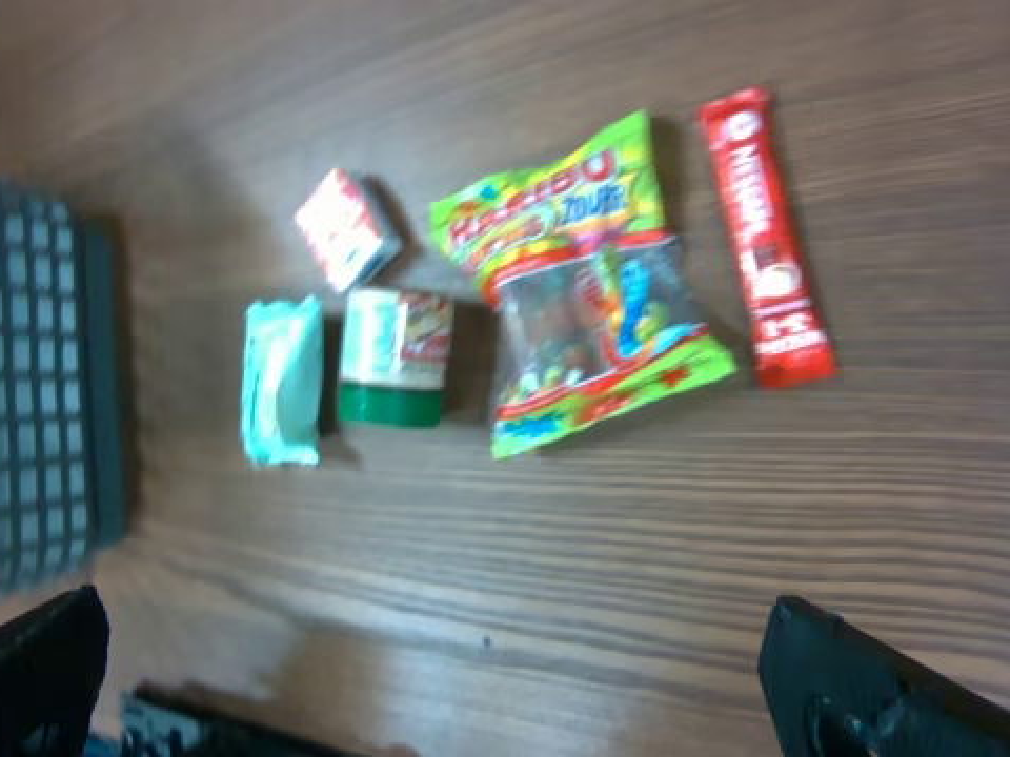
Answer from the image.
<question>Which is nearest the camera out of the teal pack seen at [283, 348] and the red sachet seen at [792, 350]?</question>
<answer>The red sachet.</answer>
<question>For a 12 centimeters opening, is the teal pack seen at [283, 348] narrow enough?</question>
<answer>Yes.</answer>
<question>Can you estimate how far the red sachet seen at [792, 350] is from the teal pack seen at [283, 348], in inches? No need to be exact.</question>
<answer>13 inches.</answer>
